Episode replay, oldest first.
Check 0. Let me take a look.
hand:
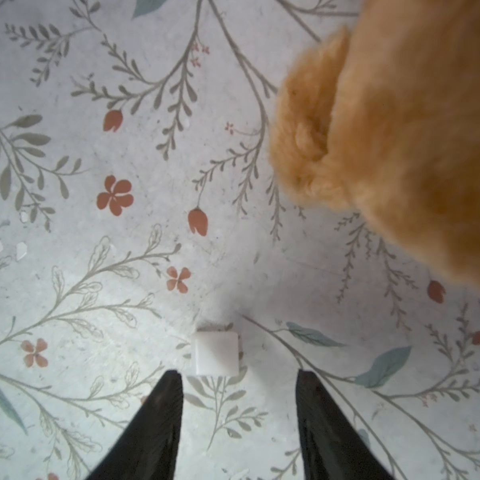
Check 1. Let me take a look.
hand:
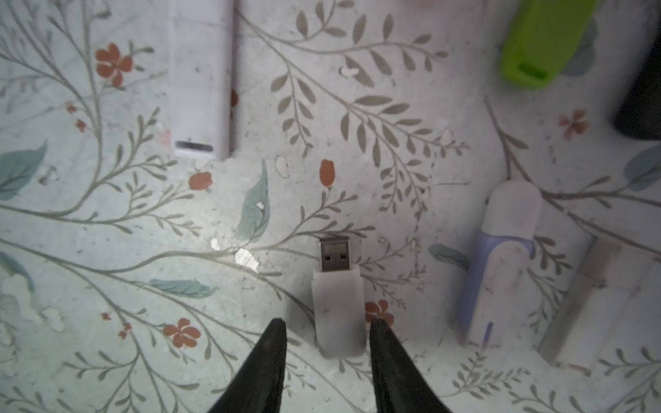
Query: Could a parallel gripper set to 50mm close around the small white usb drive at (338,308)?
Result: yes
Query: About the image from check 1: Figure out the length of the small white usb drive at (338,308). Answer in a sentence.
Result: I make the small white usb drive at (338,308) about 50mm.
